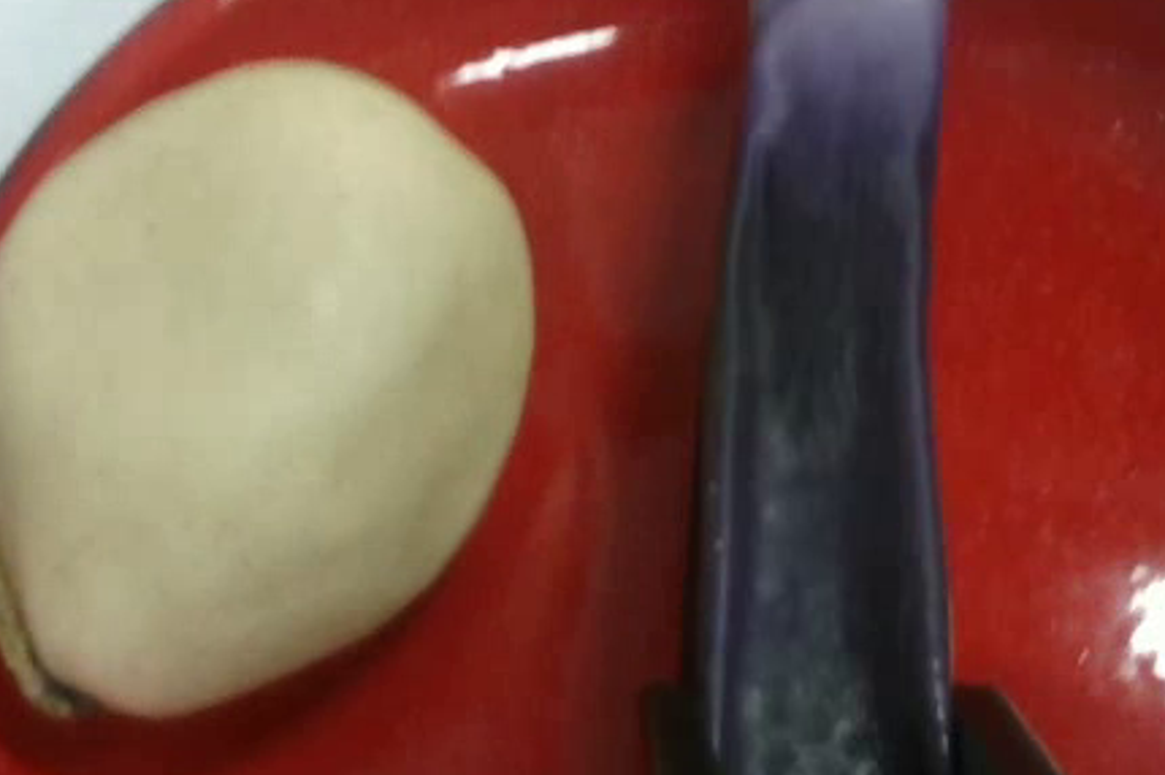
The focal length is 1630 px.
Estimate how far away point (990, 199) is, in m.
0.266
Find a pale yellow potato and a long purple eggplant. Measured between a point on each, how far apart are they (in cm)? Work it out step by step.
Pale yellow potato: pixel (242, 386), depth ≈ 20.0 cm
Long purple eggplant: pixel (827, 480), depth ≈ 18.7 cm
Difference across the image ≈ 7.0 cm
Depth difference = 20.0 - 18.7 = 1.3 cm
Total distance = sqrt(difference across the image^2 + depth difference^2) = sqrt(7.0^2 + 1.3^2) = 7.1 cm
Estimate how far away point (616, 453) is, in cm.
25.7
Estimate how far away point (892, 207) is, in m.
0.203
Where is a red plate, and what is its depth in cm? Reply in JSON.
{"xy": [1147, 237], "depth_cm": 25.9}
